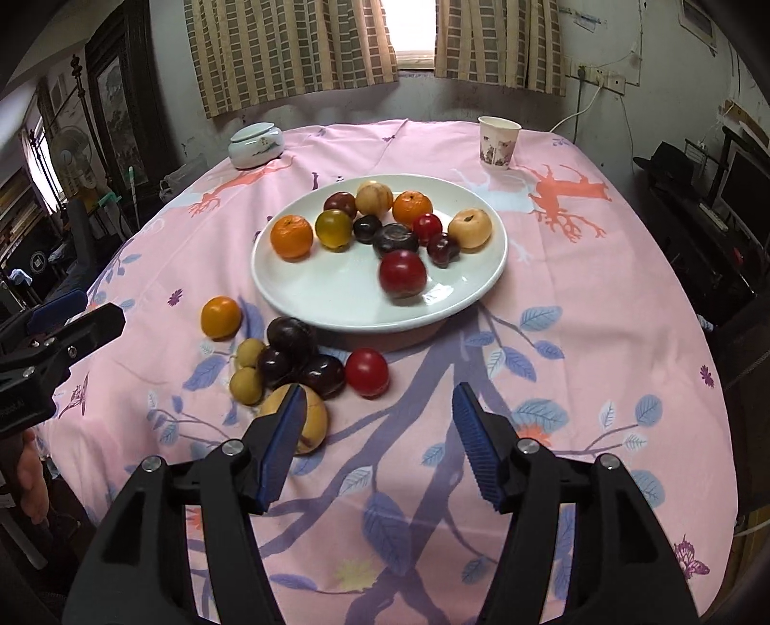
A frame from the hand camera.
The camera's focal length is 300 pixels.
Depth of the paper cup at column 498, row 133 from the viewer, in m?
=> Approximately 0.37 m.
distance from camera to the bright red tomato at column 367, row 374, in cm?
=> Approximately 19 cm.
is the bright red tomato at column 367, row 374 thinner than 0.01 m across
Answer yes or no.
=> No.
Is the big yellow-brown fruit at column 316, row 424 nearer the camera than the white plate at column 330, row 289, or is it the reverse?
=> The big yellow-brown fruit, I think.
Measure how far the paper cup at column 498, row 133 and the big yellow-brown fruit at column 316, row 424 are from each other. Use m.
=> I get 0.46 m.
